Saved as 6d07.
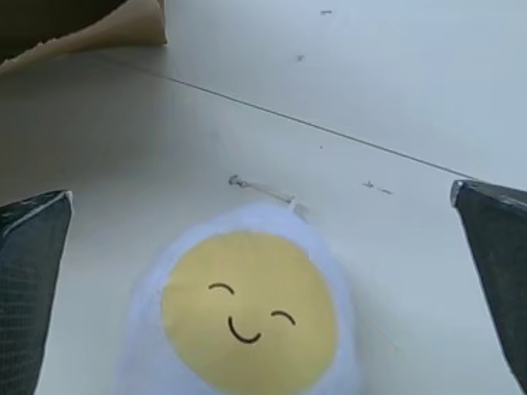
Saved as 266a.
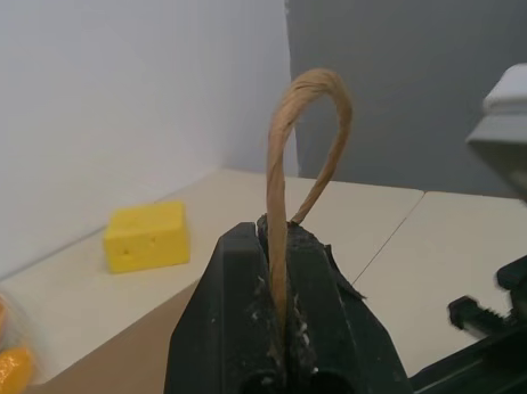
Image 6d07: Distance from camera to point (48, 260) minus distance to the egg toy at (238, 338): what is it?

-5.4 cm

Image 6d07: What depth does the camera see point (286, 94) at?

27.1 cm

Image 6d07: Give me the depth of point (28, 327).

8.0 cm

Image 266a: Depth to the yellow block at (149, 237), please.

53.1 cm

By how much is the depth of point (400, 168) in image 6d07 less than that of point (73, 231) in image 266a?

38.8 cm

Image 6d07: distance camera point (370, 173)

24.1 cm

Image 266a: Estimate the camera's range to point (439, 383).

12.2 cm

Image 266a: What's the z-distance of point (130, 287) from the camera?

50.8 cm

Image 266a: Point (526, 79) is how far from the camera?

12.5 cm

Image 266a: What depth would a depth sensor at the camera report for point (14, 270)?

56.8 cm

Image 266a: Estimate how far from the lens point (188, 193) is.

76.6 cm

